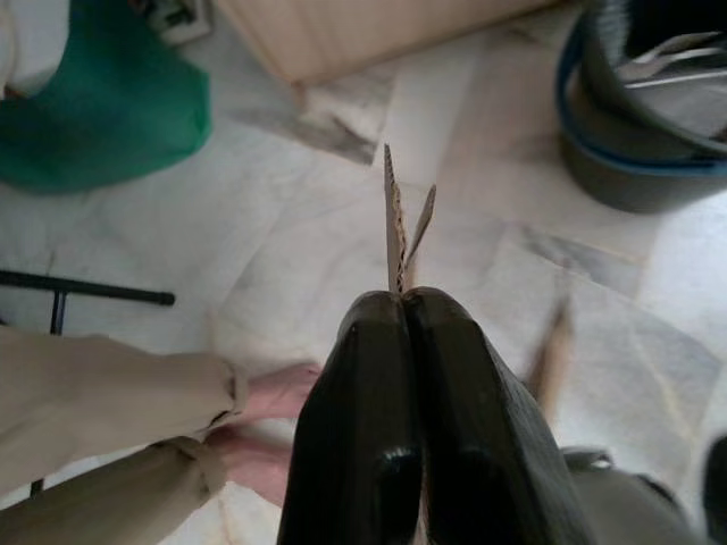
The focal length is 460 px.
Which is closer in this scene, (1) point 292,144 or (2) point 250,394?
(2) point 250,394

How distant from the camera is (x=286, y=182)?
0.79m

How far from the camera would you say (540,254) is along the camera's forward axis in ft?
2.19

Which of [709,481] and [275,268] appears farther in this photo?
[275,268]

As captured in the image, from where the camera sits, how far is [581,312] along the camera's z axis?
2.100 feet

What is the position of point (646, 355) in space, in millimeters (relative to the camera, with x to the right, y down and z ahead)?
(369, 115, 613)

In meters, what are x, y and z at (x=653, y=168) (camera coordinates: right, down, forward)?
(0.263, -0.093, 0.427)

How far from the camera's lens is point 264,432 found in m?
0.70

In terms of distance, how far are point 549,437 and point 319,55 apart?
2.270ft

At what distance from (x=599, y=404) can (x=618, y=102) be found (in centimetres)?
38.8

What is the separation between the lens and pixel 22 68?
0.63 meters

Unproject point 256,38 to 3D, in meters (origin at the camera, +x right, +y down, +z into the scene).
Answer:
(-0.144, -0.294, 0.585)

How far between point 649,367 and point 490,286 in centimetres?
23.0

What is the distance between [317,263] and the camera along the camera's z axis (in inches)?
29.49

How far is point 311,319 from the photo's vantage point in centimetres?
73.3

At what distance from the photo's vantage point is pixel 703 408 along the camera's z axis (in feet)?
1.93

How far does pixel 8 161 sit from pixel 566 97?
2.807 feet

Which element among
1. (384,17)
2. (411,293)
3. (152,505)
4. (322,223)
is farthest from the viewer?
(322,223)

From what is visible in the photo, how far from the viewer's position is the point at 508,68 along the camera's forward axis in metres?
0.74

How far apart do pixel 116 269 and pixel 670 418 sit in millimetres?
909

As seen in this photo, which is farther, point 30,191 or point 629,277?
point 30,191

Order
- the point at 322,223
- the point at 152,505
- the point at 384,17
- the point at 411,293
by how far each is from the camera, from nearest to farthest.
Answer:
1. the point at 411,293
2. the point at 152,505
3. the point at 384,17
4. the point at 322,223

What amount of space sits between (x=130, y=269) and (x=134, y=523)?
1.616 ft
